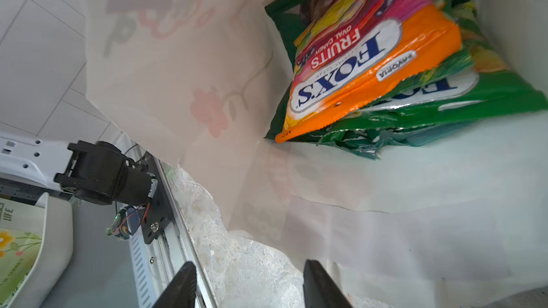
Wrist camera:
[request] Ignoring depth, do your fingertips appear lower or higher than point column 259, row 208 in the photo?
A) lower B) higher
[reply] A
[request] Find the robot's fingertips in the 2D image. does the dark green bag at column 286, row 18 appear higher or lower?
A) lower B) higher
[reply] B
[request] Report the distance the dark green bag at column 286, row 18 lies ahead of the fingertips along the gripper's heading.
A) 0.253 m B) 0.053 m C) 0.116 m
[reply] A
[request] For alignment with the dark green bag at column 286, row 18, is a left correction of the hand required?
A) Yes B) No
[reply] B
